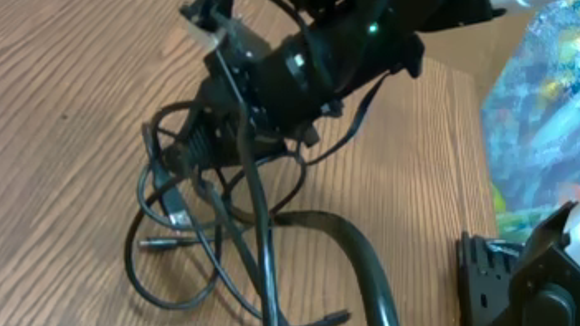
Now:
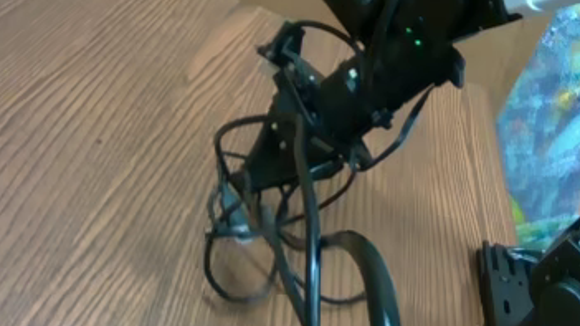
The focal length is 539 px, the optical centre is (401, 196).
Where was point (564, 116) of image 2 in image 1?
[549, 106]
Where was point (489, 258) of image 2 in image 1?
[468, 250]
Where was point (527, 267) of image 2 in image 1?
[507, 261]
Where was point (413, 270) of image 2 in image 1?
[390, 260]
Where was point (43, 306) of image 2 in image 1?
out of view
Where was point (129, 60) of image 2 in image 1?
[100, 32]
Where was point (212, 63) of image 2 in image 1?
[188, 39]
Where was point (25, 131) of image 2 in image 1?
out of view
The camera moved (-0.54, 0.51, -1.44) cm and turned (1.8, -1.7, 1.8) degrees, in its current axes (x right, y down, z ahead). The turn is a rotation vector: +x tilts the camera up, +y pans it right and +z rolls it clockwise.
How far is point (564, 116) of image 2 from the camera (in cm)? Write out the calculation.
In image 1: (549, 106)
Lens distortion: small
Corrected for the turn = (549, 106) rotated by (-1.8, 1.7, -1.8) degrees = (563, 118)
Parallax in y = 118 - 116 = 2 px, too small to triangulate
Depth by eye: about 97.2 cm
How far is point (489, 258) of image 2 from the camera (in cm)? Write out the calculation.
In image 1: (468, 250)
Lens distortion: small
Corrected for the turn = (468, 250) rotated by (-1.8, 1.7, -1.8) degrees = (487, 265)
Parallax in y = 265 - 258 = 7 px, too small to triangulate
Depth by eye: about 56.8 cm
